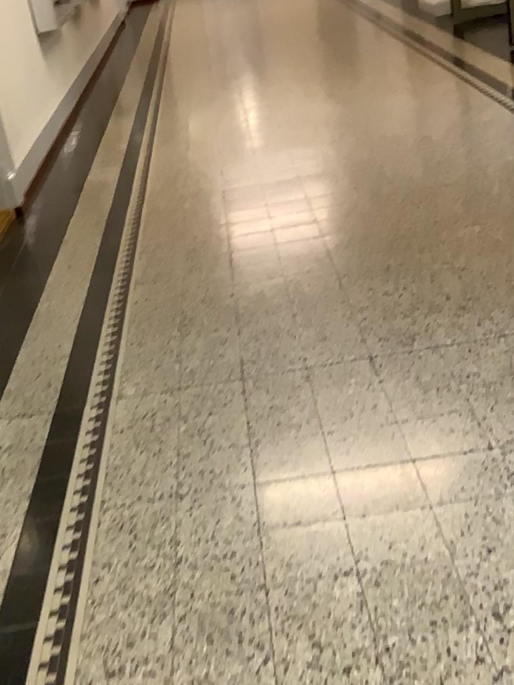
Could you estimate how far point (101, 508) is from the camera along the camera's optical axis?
8.48 ft

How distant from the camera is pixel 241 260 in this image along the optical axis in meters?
4.05

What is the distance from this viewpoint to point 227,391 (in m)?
3.06

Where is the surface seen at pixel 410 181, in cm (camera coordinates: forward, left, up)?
(469, -72, 76)

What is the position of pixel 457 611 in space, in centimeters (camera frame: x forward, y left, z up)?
(205, -40, -53)

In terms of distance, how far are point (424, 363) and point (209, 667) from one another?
4.32ft

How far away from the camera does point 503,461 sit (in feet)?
8.22

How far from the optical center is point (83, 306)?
393 centimetres

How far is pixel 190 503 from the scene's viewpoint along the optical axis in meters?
2.54

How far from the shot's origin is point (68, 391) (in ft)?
10.6

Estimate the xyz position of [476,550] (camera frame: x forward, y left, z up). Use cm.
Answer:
(221, -47, -45)

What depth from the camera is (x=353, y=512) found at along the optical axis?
2.40 meters

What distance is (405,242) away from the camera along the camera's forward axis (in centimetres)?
397
